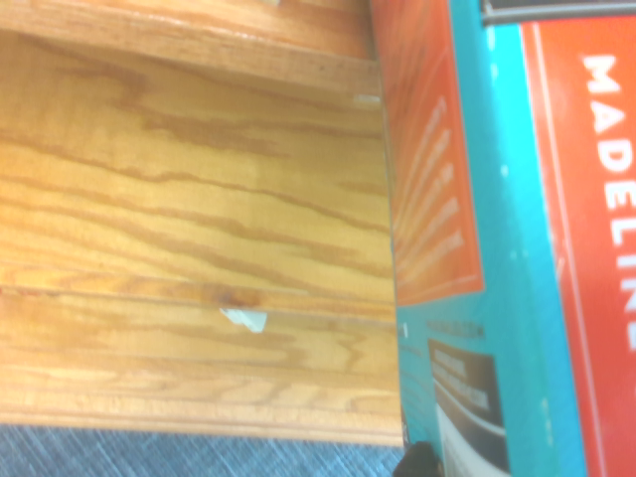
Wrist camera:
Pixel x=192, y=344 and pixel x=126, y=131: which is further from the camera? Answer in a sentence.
Of the pair pixel x=192, y=344 and pixel x=126, y=131, the one farther out is pixel x=192, y=344.

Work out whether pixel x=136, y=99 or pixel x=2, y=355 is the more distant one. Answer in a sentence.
Of the pair pixel x=136, y=99 and pixel x=2, y=355, the one farther out is pixel x=2, y=355.

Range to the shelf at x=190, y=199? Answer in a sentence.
The distance from the camera to the shelf at x=190, y=199 is 0.538 m.

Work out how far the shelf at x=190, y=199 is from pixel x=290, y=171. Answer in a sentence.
The estimated distance from pixel x=290, y=171 to the shelf at x=190, y=199 is 0.098 m.

